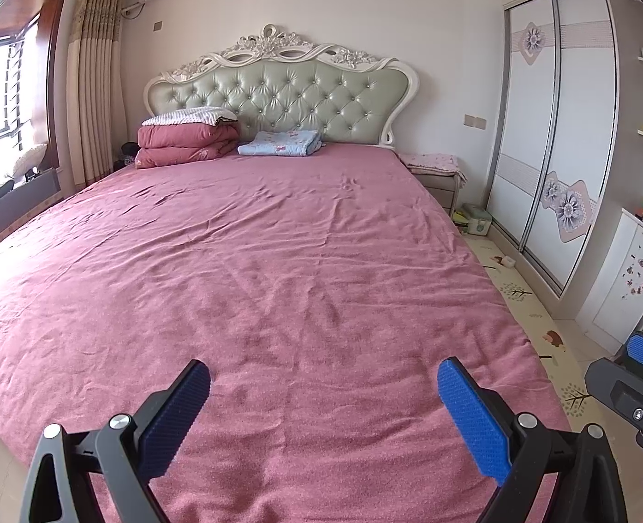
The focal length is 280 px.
The depth of the spot at x=324, y=57 is 1.66 meters.
In the comparison between the green headboard at x=286, y=99 and the folded pink quilt at x=187, y=143, the closer to the camera is the folded pink quilt.
A straight line from the blue folded cloth at x=281, y=143 to the spot at x=100, y=211 would be 1.15 meters long.
Between the pink sheet at x=253, y=274 and the green headboard at x=286, y=99, the distance is 1.78 meters.
Of the pink sheet at x=253, y=274 and the blue folded cloth at x=281, y=143, the shallower in depth is the pink sheet.
The range from the camera to the spot at x=221, y=382 is 0.30 meters.
